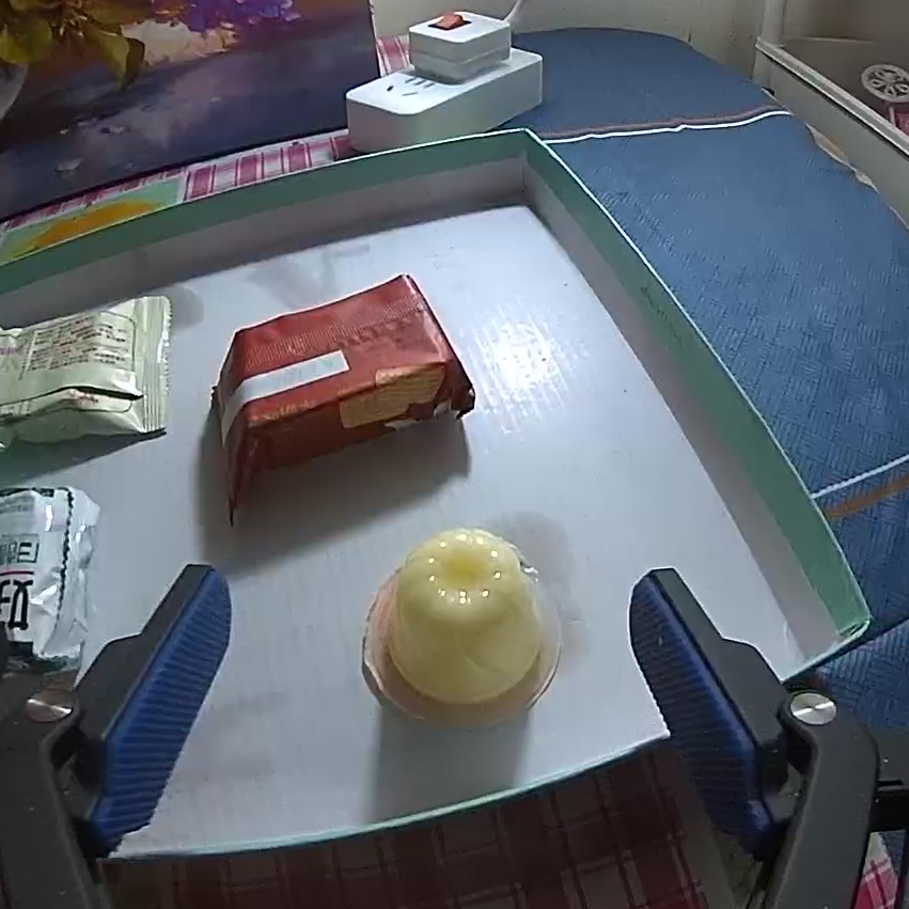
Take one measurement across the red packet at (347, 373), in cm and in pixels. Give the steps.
Real span: about 7.2 cm
Endpoints: (219, 432), (443, 330)
Span in the image = sqrt((443 - 219)^2 + (432 - 330)^2) = 246 px
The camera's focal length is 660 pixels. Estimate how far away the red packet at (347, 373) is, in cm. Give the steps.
Depth = focal length * real span / span in the image = 660 * 7.2 / 246 = 19.3 cm
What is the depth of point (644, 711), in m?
0.140
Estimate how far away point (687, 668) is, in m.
0.085
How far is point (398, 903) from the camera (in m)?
0.117
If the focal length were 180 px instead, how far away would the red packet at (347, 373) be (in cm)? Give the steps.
Depth = focal length * real span / span in the image = 180 * 7.2 / 246 = 5.3 cm
